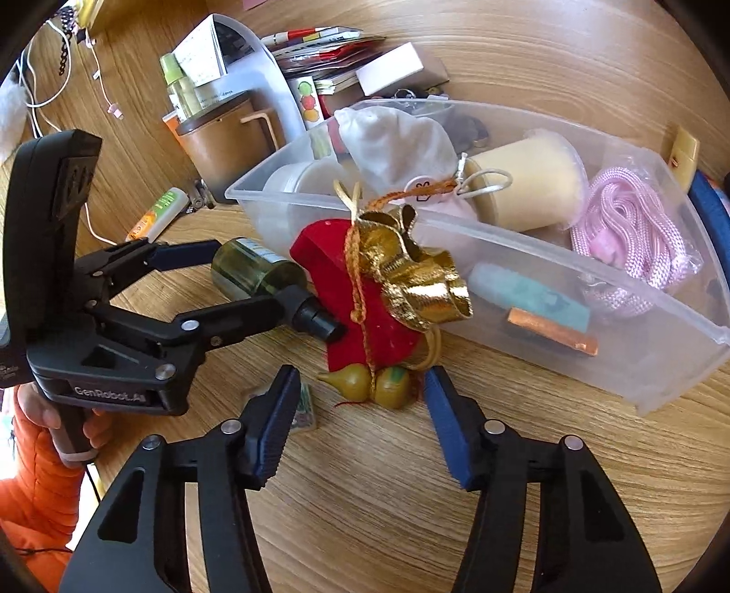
Measure how far the point at <420, 283> and the red velvet pouch at <369, 294> are from each other. [centimetres] Roughly is fine. Leave out the unit.
=> 2
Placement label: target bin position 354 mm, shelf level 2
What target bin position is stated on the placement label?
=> 354 mm
Which lies at a shorter distance from the camera: the white cloth bag at <397, 142> or the point at <420, 283>?
=> point at <420, 283>
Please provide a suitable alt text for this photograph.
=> Black gripper devices work on a wooden desk near small pouches, a gourd ornament and a clear plastic container of assorted items.
6.3 centimetres — is the red velvet pouch at <369, 294> closer than that to the camera? Write 1 for yes and 0 for no.
=> 0
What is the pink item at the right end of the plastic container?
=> It is a bundle of pink braided cord.
Estimate the distance that separates the spot at pixel <362, 231> and the white cloth bag at <397, 142>. [centimetres] Roughly is fine. Leave out the unit.
=> 7
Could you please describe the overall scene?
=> The scene shows a wooden desk with a translucent plastic container holding assorted items, and a red pouch and a shiny gold pouch at its front edge. Black gripper jaws extend from the bottom of the view, while a person in an orange sleeve holds another gripper device at the left. Behind the container are a brown cup, a stack of papers and other small items.
